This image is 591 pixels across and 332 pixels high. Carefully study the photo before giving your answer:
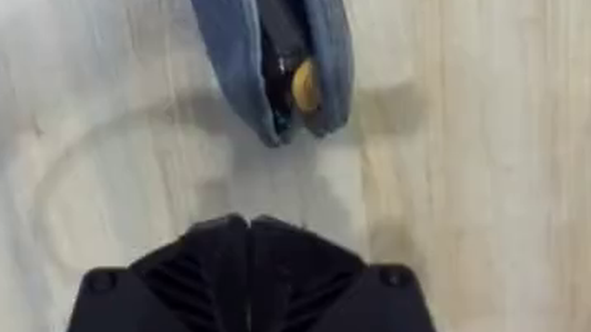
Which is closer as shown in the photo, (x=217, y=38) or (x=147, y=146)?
(x=217, y=38)

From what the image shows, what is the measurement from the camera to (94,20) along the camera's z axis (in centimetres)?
38.4

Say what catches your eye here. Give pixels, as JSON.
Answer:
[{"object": "bag", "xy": [263, 2]}]

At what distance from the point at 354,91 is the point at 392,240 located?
0.359 ft

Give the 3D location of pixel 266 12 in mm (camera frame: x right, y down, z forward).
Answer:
(-18, -91, 363)

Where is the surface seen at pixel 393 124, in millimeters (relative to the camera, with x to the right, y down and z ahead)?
(66, -28, 422)

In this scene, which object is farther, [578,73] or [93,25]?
[578,73]

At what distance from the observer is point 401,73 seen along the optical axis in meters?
0.416

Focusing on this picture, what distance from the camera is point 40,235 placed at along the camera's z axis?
404mm

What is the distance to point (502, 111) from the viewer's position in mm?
430

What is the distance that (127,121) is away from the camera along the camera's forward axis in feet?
1.306

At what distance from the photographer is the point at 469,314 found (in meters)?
0.454

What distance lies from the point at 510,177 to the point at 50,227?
0.324m

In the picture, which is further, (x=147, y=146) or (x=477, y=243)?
(x=477, y=243)

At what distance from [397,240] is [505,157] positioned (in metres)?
0.095

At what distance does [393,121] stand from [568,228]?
0.503 ft

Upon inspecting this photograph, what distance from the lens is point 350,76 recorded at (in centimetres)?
36.7

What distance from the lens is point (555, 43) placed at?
42.6 cm
